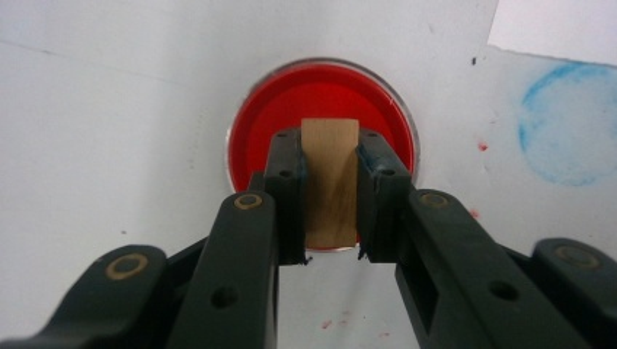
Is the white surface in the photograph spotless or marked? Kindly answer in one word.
Marked
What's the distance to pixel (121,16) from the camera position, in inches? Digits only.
5.6
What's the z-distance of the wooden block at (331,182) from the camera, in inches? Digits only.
3.8
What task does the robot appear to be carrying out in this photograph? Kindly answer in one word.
Stamping
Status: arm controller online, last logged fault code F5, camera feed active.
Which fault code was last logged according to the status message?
Fault code F5
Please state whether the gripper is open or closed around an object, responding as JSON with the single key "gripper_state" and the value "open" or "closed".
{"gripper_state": "closed"}
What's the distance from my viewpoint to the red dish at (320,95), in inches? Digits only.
4.9
